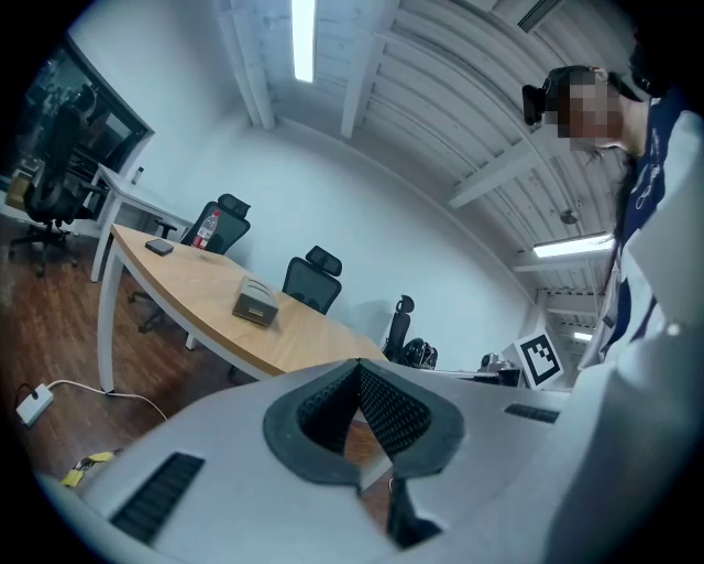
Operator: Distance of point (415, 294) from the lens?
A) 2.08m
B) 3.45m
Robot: A)
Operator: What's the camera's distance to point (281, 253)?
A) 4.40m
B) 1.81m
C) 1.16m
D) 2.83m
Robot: B)
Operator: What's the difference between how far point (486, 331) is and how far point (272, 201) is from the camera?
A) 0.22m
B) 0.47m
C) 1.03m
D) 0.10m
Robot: B)
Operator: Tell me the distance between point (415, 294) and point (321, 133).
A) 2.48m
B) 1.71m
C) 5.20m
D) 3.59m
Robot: A)
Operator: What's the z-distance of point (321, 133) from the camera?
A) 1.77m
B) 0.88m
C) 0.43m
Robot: A)
